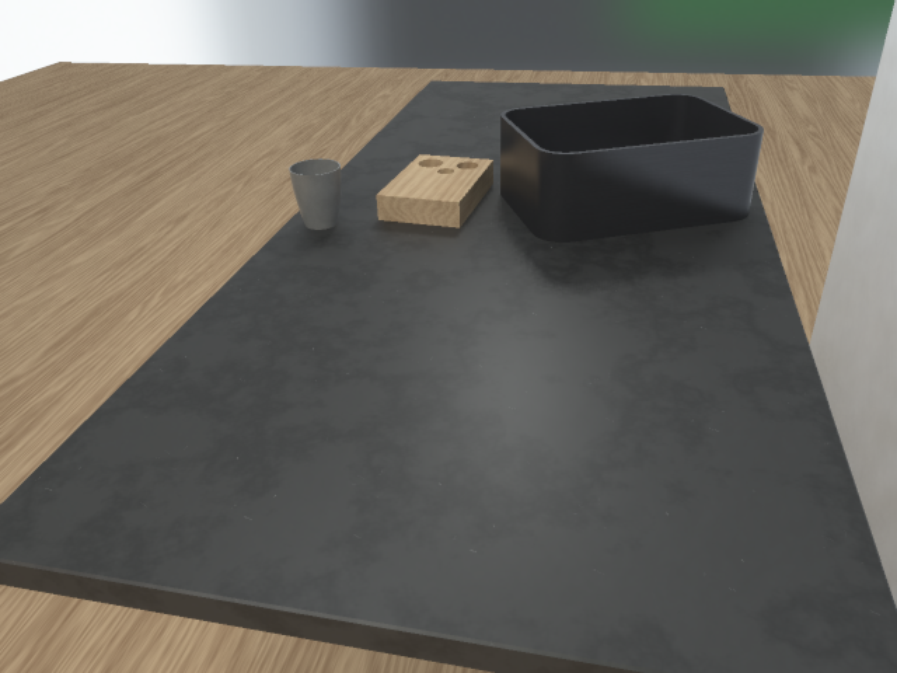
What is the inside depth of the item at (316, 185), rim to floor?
approx. 7.9 cm

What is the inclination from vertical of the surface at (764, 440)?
approx. 90°

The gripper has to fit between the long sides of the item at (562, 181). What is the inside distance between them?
approx. 21.9 cm

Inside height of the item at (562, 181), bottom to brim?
approx. 11.4 cm

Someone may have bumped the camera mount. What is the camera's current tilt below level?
approx. 31°

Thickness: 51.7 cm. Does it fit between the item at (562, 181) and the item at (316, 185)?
no

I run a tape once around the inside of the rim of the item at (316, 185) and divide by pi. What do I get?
approx. 6.7 cm

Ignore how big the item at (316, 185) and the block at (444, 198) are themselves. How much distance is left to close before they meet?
approx. 4.9 cm

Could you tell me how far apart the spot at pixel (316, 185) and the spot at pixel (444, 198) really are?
approx. 17.7 cm

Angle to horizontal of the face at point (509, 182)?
approx. 90°

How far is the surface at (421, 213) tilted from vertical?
approx. 0°

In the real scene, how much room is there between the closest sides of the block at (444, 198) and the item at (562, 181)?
approx. 2.0 cm

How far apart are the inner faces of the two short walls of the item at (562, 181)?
approx. 30.6 cm

